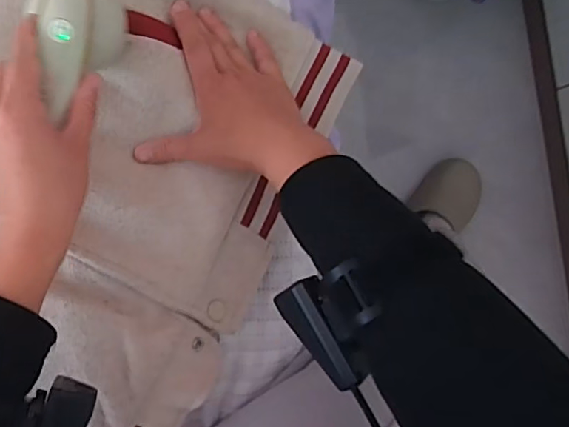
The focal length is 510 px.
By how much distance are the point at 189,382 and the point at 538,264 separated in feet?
3.096

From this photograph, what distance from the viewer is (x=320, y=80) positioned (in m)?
0.441

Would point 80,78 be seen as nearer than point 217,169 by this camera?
Yes

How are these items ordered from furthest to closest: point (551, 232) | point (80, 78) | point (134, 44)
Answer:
point (551, 232) → point (134, 44) → point (80, 78)

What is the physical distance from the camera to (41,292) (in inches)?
11.61

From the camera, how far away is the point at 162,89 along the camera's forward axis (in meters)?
0.395

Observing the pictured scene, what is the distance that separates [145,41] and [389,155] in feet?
3.196

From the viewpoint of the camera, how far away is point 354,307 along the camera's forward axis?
30.2 cm

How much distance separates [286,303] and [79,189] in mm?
156

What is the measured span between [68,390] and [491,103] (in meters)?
1.045

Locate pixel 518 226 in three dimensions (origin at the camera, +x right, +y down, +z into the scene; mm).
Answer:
(453, 17, 1154)

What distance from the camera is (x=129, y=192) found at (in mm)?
393

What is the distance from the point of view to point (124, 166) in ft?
1.313

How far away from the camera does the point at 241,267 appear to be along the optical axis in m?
0.411

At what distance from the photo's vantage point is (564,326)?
114.4 cm

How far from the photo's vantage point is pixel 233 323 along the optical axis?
412 millimetres

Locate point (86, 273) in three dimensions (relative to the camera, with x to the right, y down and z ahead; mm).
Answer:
(-156, 46, 382)

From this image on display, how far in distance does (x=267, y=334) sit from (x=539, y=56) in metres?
0.926

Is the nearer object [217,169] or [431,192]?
[217,169]

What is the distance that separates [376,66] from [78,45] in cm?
101.6

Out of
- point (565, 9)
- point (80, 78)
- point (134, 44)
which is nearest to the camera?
point (80, 78)

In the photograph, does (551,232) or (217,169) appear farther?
(551,232)

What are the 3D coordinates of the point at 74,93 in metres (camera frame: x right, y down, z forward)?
(-0.142, -0.081, 0.319)
